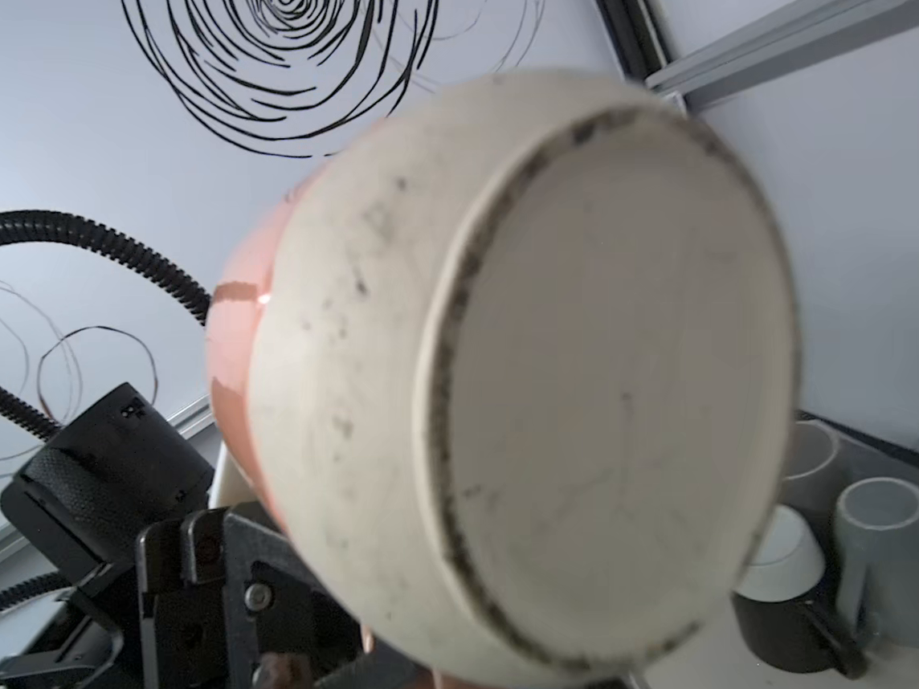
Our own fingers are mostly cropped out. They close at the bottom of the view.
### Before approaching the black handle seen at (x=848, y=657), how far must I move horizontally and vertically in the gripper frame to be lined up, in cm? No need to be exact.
right 30, down 26

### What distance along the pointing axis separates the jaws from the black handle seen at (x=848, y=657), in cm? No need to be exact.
19

